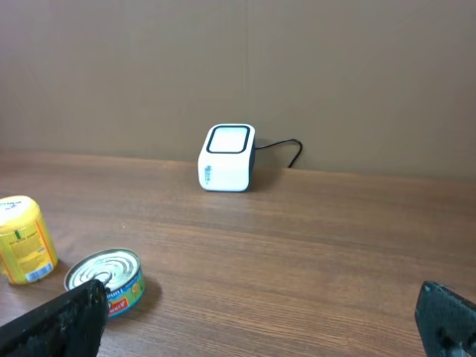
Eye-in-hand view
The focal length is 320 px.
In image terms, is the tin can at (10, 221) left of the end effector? yes
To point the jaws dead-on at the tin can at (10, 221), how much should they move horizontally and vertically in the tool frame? left: 10.5 in; down: 4.4 in
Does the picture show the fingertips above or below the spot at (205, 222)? below
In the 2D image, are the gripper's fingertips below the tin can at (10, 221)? yes
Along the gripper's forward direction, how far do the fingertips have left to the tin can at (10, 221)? 8.4 in
